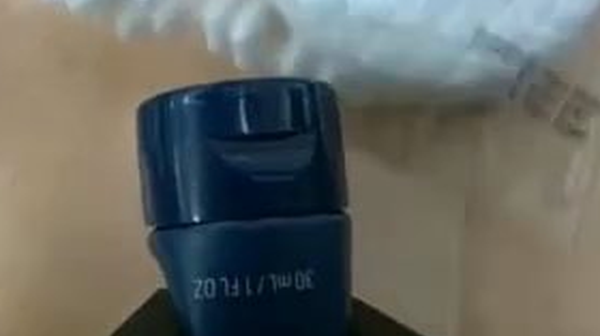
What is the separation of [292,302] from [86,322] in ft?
0.150

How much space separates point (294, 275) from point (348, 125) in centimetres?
4.5

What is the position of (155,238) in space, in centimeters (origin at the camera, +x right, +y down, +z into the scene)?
(-1.9, 0.9, 9.1)

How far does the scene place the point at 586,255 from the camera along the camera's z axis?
12.3 centimetres

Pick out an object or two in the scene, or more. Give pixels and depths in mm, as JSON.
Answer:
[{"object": "dark tube", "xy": [243, 313], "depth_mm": 85}]

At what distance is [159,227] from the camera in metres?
0.090

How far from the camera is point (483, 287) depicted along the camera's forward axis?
120 mm

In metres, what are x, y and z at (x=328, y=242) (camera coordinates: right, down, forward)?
(0.003, 0.010, 0.090)

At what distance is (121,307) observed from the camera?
0.114 meters

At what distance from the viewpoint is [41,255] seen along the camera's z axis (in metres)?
0.116

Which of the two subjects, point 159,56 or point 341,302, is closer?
point 341,302

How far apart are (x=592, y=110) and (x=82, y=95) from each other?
3.55 inches

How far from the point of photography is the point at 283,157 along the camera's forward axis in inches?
3.47

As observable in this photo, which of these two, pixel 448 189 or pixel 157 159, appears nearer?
pixel 157 159

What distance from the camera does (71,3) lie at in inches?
4.46

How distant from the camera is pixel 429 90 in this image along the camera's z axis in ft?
0.360
